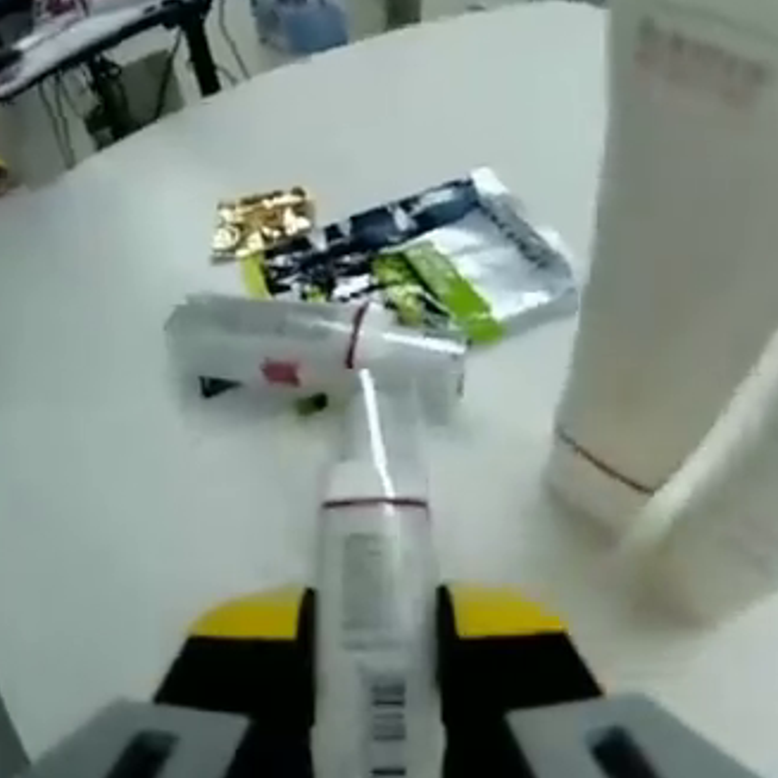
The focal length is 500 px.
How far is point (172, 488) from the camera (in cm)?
18.1
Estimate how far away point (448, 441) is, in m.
0.183
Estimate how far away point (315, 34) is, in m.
2.948
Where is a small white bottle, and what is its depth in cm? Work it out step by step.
Location: (300, 346)
Edges: (308, 392), (322, 303)
Size in pixels = sqrt((322 - 308)^2 + (392 - 303)^2) = 90 px
Actual size ≈ 3.5 cm
Depth = focal length * actual size / size in pixels = 500 * 3.5 / 90 = 19.4 cm
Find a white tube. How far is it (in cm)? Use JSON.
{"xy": [733, 24], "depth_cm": 4.7}
